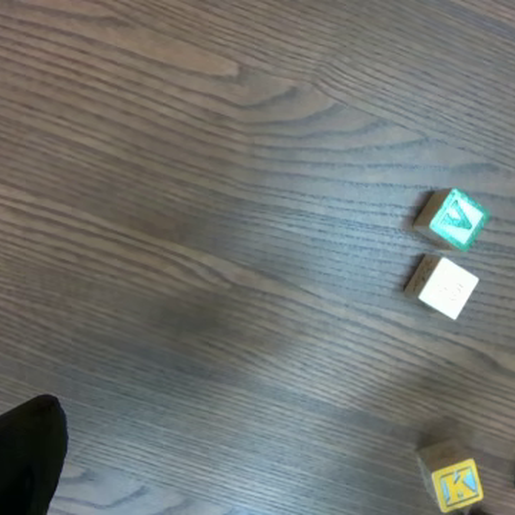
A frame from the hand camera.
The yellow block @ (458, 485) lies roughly 25 cm from the fingertips.
